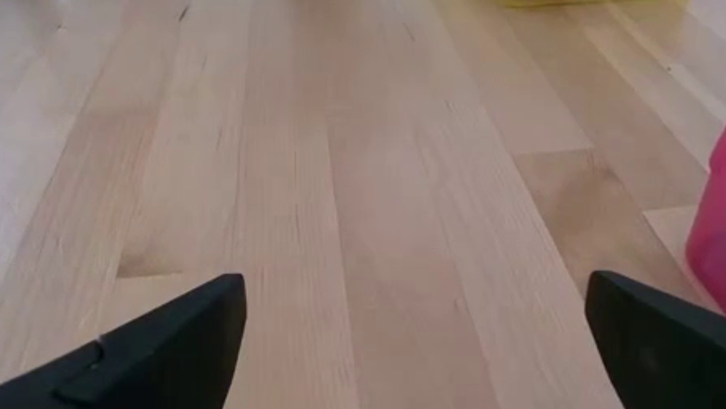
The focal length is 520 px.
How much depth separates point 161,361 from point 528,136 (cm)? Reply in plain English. Measured from the camera, point 528,136 sits behind point 161,361 by 21.1 centimetres.
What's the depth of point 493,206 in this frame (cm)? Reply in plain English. The camera sees point 493,206 at a depth of 24.5 centimetres.
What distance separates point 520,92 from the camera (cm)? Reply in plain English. Point 520,92 is at a depth of 31.6 centimetres.
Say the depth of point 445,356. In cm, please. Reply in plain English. Point 445,356 appears at a camera distance of 19.1 centimetres.
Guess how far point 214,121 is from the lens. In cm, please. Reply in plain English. As far as I can tell, point 214,121 is 29.8 centimetres from the camera.
